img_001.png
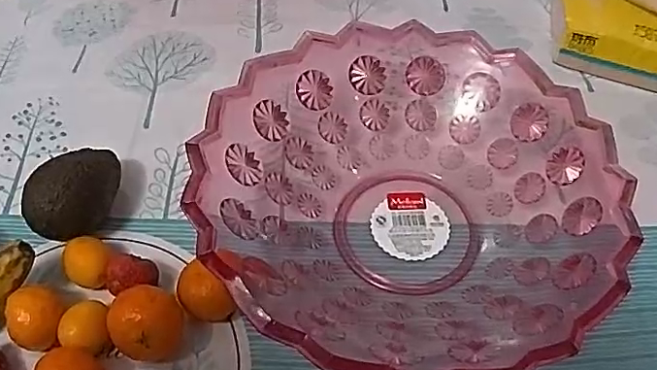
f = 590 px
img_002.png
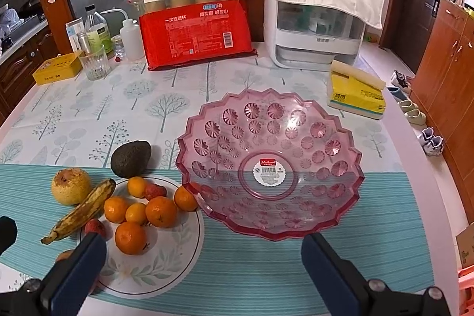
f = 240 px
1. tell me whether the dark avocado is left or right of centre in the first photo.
Left.
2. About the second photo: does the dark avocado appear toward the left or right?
Left.
